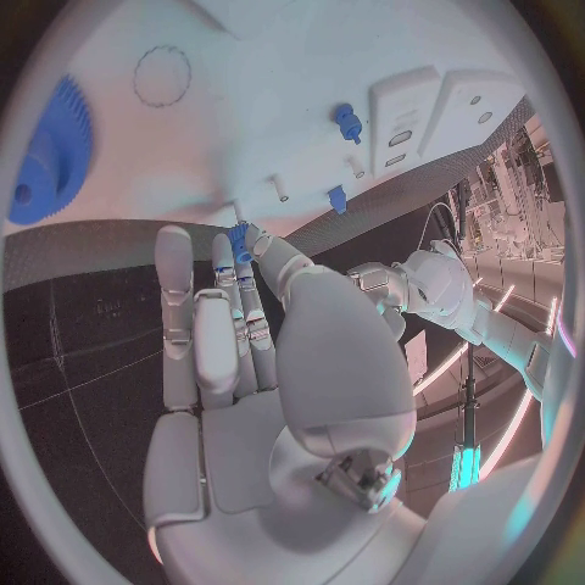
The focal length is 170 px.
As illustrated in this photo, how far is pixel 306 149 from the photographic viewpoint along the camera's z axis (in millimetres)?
110

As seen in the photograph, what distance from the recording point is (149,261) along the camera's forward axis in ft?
0.525

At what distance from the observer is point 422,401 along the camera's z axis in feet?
7.162

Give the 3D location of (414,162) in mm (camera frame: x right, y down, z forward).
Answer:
(176, -144, 158)

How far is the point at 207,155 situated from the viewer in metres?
0.081

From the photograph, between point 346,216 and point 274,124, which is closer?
point 274,124

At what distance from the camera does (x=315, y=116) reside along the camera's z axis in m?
0.082

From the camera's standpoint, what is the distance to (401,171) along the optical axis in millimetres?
181

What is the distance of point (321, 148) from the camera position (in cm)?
11.3

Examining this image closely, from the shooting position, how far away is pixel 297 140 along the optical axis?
0.099 metres

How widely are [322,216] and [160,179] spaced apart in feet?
0.820

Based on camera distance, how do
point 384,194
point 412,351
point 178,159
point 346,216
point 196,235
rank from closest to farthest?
point 178,159
point 196,235
point 384,194
point 346,216
point 412,351

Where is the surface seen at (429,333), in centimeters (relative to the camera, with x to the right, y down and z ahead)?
(105.9, 24.0, 93.7)

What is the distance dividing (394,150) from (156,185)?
0.670ft

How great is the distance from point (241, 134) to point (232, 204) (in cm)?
7.0

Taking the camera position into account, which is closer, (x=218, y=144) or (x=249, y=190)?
(x=218, y=144)

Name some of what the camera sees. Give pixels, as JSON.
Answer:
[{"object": "blue gear", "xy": [48, 160]}]
